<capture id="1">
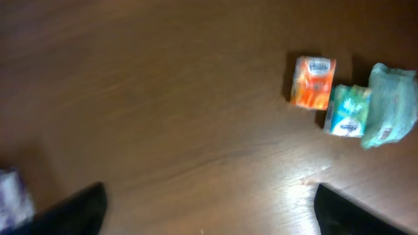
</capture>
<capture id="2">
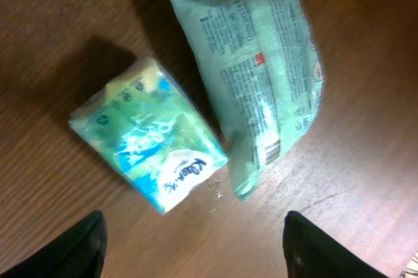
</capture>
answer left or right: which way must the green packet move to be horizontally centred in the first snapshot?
Left
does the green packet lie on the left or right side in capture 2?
Left
